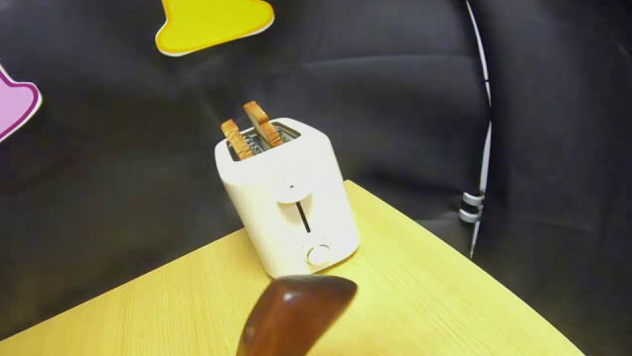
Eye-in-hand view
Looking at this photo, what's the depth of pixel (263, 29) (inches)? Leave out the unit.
16.4
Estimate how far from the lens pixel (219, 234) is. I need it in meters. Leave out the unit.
0.551
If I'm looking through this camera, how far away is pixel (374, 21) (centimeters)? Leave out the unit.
43.5
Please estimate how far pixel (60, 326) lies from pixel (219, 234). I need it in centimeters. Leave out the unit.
37.6
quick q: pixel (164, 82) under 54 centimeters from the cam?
Yes
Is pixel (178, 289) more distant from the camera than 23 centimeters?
Yes
